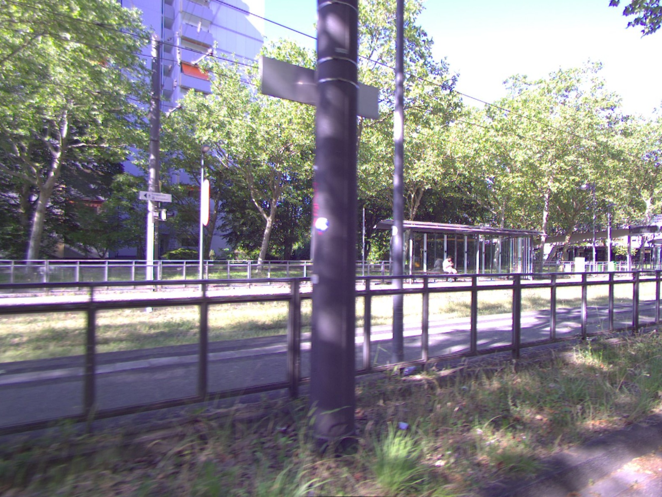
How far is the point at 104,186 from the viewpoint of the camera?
34445mm

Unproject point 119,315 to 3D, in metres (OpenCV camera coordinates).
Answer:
(-4.64, 1.42, 9.22)

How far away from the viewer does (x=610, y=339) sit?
5545 mm

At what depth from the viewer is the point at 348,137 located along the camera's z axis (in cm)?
273

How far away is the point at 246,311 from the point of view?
9.27m

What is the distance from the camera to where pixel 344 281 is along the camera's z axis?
274 cm

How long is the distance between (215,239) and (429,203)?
2665 centimetres

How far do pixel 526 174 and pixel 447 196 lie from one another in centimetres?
1998

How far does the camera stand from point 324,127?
8.89 feet

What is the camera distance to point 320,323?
329 inches

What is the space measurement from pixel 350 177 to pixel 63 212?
113ft

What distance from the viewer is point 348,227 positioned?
9.18 feet

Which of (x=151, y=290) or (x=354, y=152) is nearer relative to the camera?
(x=354, y=152)

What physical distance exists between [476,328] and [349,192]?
13.8ft

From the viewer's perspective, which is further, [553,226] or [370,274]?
[553,226]

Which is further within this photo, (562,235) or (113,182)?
(562,235)

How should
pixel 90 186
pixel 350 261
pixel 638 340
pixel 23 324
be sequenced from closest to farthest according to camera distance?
pixel 350 261 < pixel 638 340 < pixel 23 324 < pixel 90 186

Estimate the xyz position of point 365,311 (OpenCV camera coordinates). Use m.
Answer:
(0.32, 0.55, 3.71)

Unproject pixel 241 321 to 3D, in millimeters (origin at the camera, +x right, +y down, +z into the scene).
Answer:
(-1811, 1417, 8370)

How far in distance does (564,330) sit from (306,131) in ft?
17.7

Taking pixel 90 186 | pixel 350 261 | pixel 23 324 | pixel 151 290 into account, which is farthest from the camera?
pixel 90 186

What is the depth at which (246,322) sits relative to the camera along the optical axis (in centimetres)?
832

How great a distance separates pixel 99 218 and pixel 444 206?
104ft
